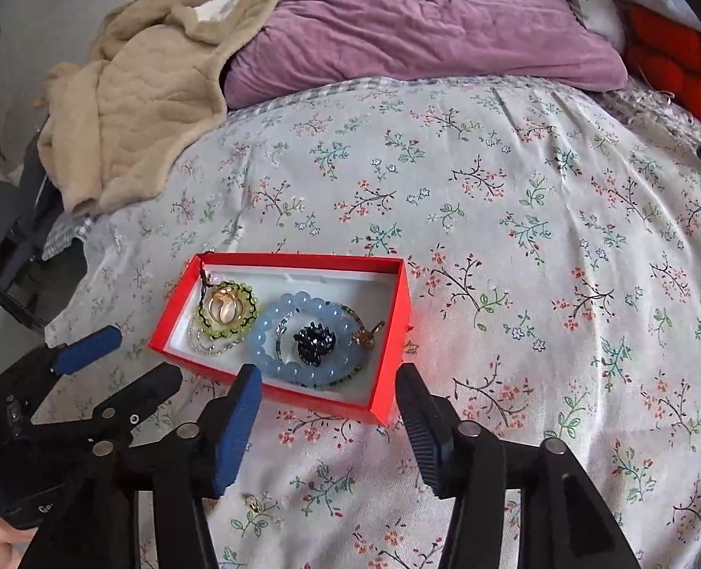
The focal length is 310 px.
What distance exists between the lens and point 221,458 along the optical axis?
0.064 m

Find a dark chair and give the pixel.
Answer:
(6, 236)

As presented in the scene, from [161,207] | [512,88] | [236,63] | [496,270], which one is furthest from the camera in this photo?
[236,63]

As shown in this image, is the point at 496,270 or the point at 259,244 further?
the point at 259,244

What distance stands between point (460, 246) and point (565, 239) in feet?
0.316

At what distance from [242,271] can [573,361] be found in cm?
25.6

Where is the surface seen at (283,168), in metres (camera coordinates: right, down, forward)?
(-0.078, -0.139, 0.339)

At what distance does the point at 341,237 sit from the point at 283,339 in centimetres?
11.9

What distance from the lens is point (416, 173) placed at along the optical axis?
290mm

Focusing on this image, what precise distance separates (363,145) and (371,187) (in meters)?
0.060

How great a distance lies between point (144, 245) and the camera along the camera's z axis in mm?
393

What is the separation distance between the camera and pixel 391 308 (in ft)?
0.549

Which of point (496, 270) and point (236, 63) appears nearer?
point (496, 270)

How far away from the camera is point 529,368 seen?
0.565 feet

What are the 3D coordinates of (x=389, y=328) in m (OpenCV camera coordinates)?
(0.021, 0.023, 0.160)

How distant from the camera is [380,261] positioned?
18.9cm

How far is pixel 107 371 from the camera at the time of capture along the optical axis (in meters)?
0.262

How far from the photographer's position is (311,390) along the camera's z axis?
0.506 feet
